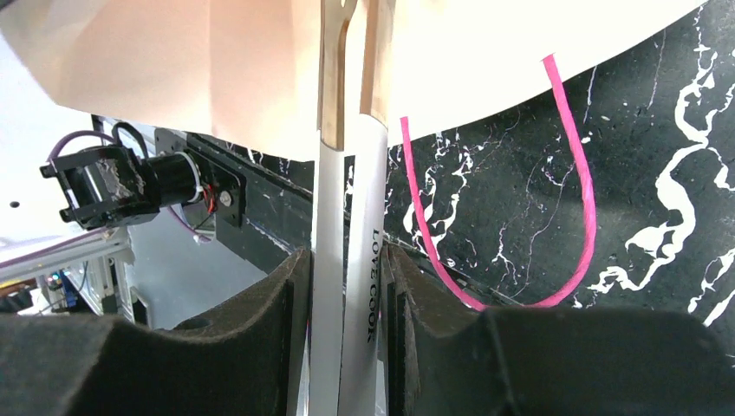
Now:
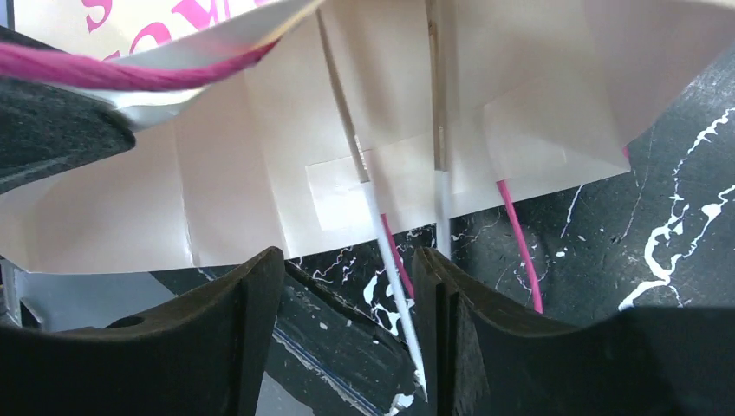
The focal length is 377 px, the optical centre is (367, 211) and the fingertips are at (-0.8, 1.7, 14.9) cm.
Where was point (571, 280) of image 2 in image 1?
[601, 165]
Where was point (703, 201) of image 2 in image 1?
[730, 46]
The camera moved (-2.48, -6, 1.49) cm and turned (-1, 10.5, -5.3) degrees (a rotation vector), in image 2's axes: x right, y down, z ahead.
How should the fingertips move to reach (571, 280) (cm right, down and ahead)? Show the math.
Same point in image 1: (601, 165)
Lens distortion: small
With the camera's turn undone = (601, 165) rotated by (1, -10.5, 5.3) degrees = (518, 180)
Parallax in y = 180 - 280 = -100 px
Pixels from centre = 180 - 211 = -31 px
Depth = (focal length * move down - pixels from centre * move ahead) / parallax = (377 * (-6) - (-31) * 1.49) / (-100) = (-2262 - (-46.19)) / (-100) = -2215.81 / (-100) = 22.2 cm
Right of the camera ~ 12.2 cm
Down from the camera ~ 4.1 cm
From the fingertips = (right, down, depth) - fingertips = (12.2, 4.1, 22.2) - (-0.8, 1.7, 14.9) = (13.0, 2.4, 7.3) cm
Between the fingers? no
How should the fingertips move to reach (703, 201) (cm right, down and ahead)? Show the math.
Same point in image 1: (730, 46)
Lens distortion: small
With the camera's turn undone = (730, 46) rotated by (1, -10.5, 5.3) degrees = (629, 89)
Parallax in y = 89 - 201 = -112 px
Pixels from centre = 89 - 211 = -122 px
Depth = (focal length * move down - pixels from centre * move ahead) / parallax = (377 * (-6) - (-122) * 1.49) / (-112) = (-2262 - (-181.78)) / (-112) = -2080.22 / (-112) = 18.6 cm
Right of the camera ~ 16.8 cm
Down from the camera ~ -0.5 cm
From the fingertips = (right, down, depth) - fingertips = (16.8, -0.5, 18.6) - (-0.8, 1.7, 14.9) = (17.6, -2.2, 3.7) cm
Between the fingers? no
